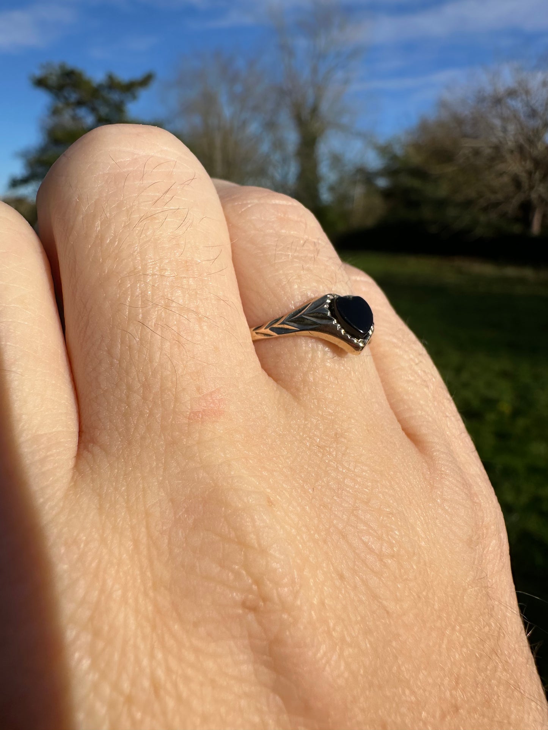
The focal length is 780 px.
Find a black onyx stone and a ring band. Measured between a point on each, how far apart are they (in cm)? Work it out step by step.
Black onyx stone: pixel (354, 315), depth ≈ 10.1 cm
Ring band: pixel (324, 322), depth ≈ 9.9 cm
Gap across the image ≈ 0.4 cm
Depth gap = 10.1 − 9.9 = 0.2 cm
Total distance = √(gap across the image² + depth gap²) = √(0.4² + 0.2²) = 0.4 cm
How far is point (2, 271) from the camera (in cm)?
8.9
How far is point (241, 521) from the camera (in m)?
0.08
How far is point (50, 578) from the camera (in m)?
0.08
